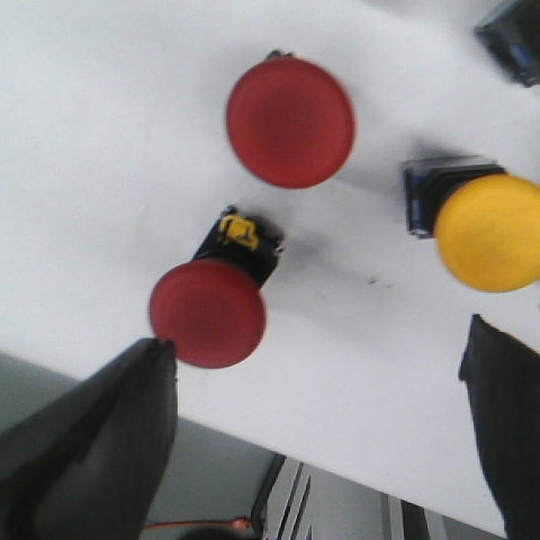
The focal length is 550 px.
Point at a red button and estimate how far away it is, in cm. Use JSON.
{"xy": [289, 115], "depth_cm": 15.9}
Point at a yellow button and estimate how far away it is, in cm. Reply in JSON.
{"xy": [496, 231], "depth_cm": 17.1}
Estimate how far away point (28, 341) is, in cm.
26.6
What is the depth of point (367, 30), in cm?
22.3
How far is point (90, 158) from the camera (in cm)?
23.9
